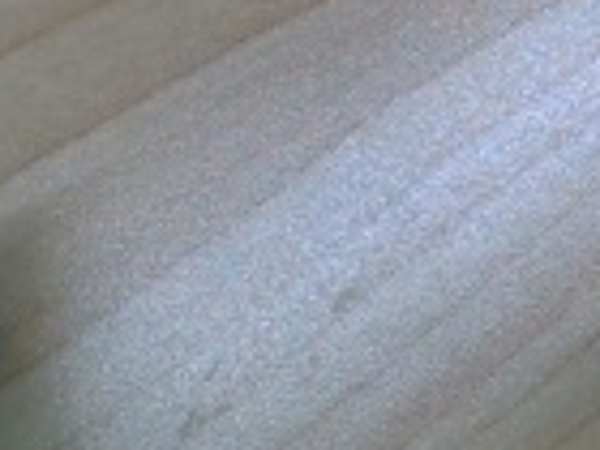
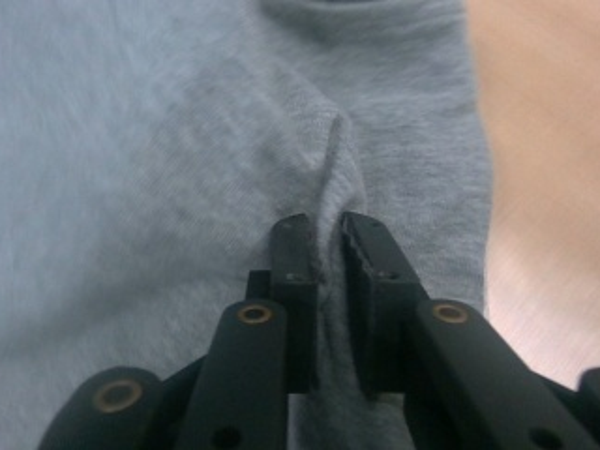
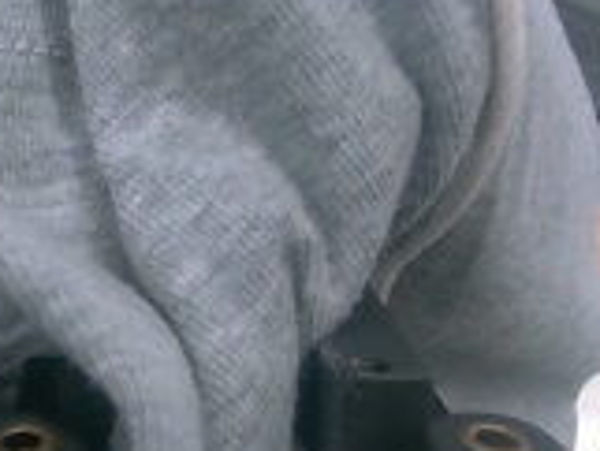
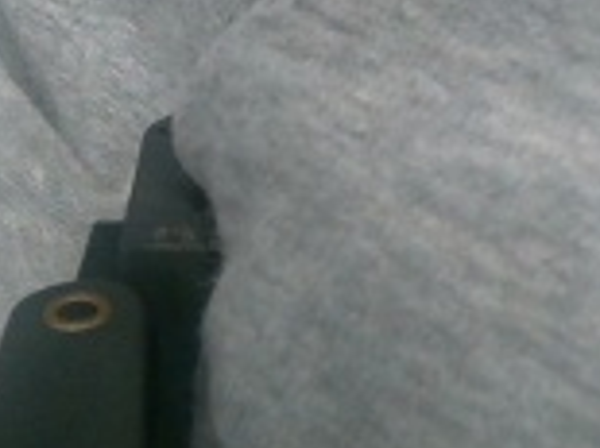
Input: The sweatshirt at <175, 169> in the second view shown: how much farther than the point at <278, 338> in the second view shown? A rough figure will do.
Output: Roughly 48 mm
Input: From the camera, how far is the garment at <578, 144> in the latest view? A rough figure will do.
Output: Roughly 70 mm
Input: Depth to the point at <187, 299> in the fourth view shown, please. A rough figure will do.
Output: Roughly 82 mm
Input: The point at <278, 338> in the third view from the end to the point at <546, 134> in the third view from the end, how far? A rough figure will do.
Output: Roughly 111 mm
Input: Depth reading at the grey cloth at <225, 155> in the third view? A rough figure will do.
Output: Roughly 89 mm
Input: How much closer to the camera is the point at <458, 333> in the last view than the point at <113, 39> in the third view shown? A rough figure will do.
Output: 24 mm
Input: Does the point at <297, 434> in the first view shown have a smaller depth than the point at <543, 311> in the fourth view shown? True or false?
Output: False
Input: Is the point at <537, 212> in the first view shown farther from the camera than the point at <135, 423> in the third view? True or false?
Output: True
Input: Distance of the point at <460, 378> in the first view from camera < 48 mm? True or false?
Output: False
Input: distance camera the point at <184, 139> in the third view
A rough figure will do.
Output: Roughly 89 mm
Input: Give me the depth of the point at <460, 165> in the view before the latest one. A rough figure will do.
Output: Roughly 99 mm
